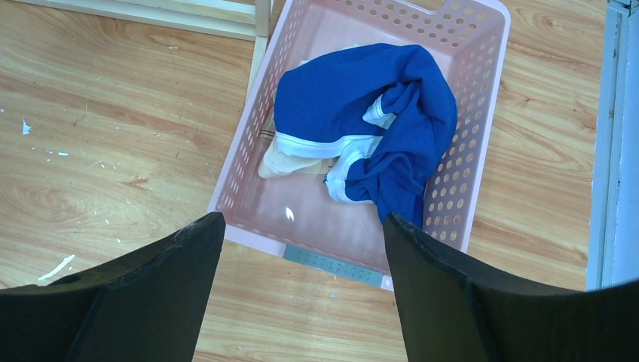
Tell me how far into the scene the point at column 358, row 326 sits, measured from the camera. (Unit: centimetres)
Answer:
It's roughly 32.5 cm from the lens.
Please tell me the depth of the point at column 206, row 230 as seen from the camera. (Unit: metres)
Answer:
0.125 m.
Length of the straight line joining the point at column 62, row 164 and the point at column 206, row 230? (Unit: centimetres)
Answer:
Close to 27.4 cm.
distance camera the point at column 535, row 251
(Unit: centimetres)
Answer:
I'd estimate 37.0 cm.
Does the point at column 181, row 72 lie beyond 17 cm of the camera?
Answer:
Yes.
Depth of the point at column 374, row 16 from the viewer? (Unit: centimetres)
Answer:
That's 37.0 cm.
